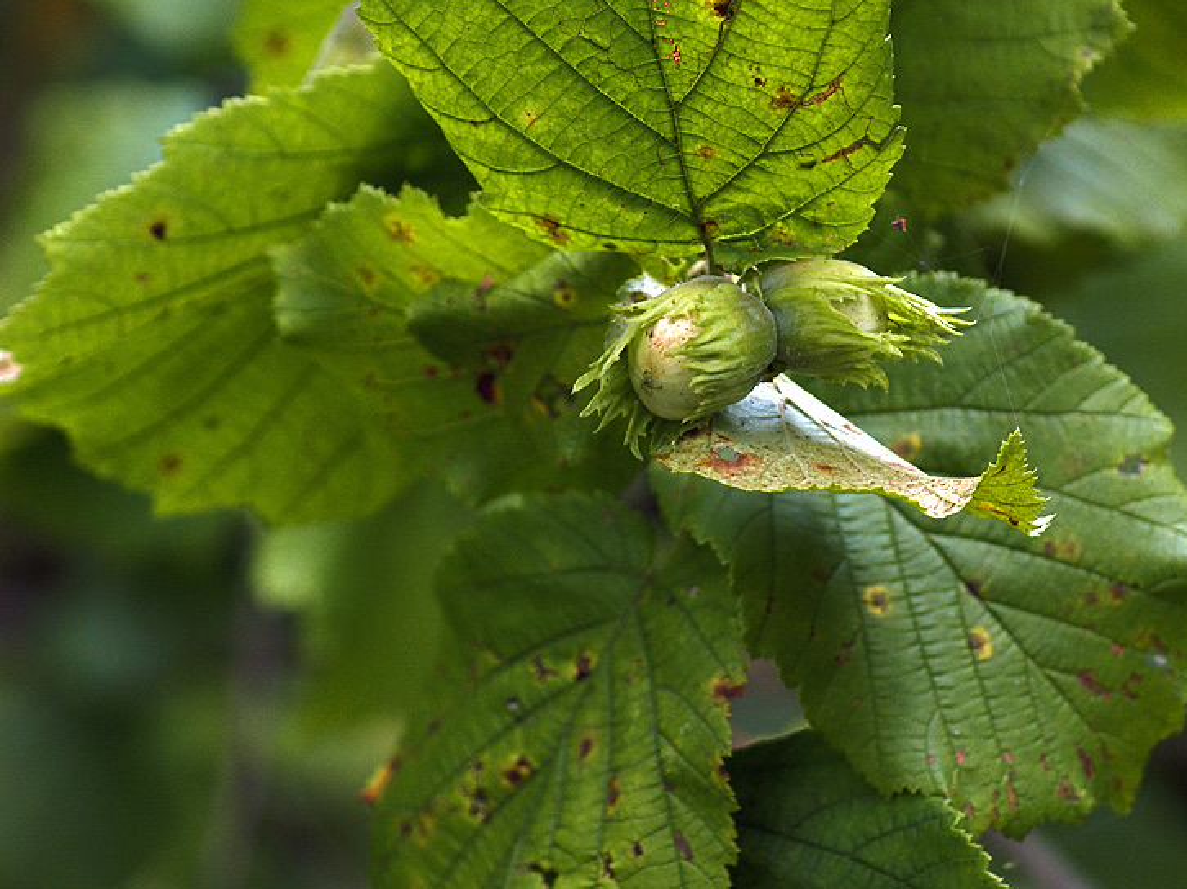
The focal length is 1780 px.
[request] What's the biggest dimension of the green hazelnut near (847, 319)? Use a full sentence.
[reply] The true length of the green hazelnut near (847, 319), not its pixel size, is 25 millimeters.
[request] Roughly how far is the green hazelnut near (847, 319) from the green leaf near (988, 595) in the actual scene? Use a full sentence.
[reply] Going straight from the green hazelnut near (847, 319) to the green leaf near (988, 595) covers 62 millimeters.
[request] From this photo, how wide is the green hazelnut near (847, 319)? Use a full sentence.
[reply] A grasp on the green hazelnut near (847, 319) requires a jaw opening of about 15 millimeters.
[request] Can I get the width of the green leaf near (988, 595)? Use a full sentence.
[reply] From the image, the width of the green leaf near (988, 595) is estimated at 80 millimeters.
